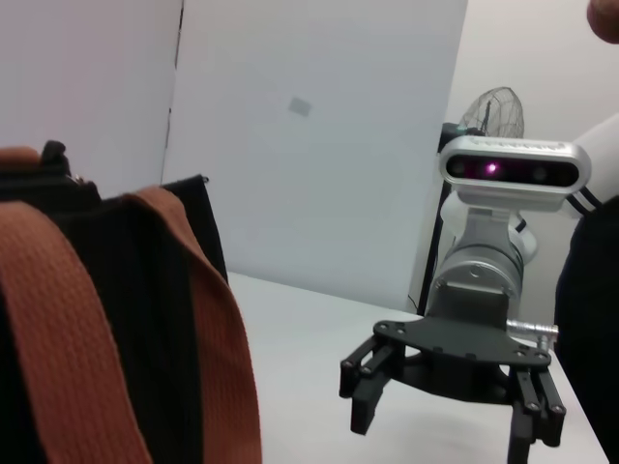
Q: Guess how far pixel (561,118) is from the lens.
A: Pixel (561,118) sits about 2.189 m away.
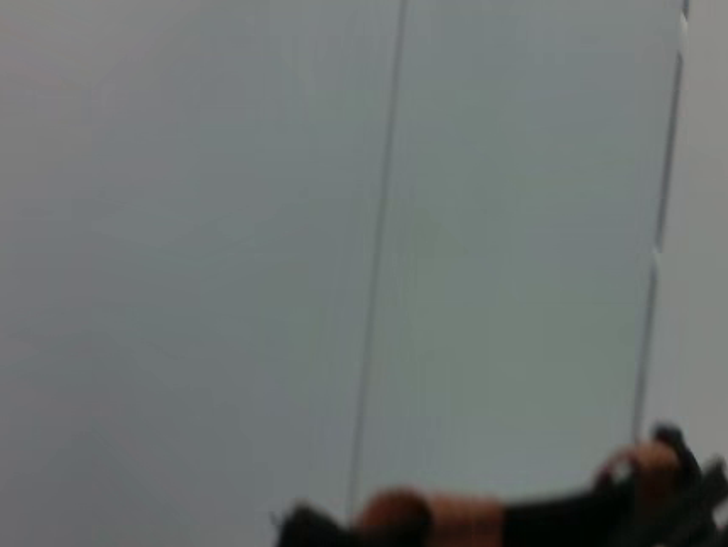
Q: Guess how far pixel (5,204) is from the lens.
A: Pixel (5,204) sits about 0.412 m away.
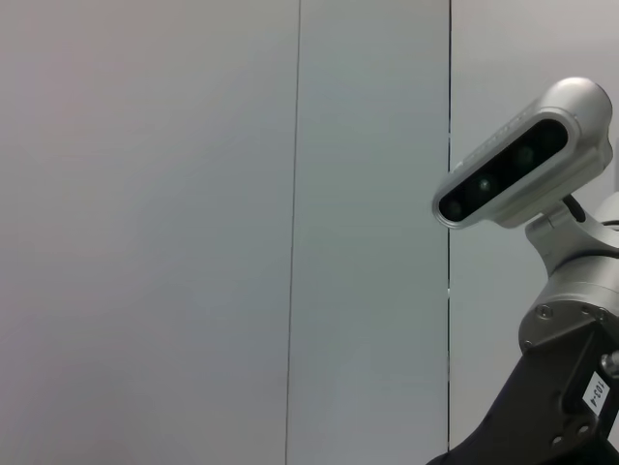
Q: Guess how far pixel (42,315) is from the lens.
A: Pixel (42,315) sits about 0.383 m away.
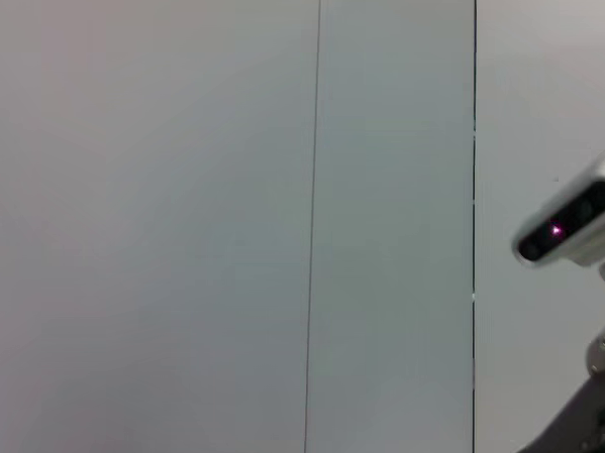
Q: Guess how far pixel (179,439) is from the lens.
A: Pixel (179,439) sits about 0.451 m away.
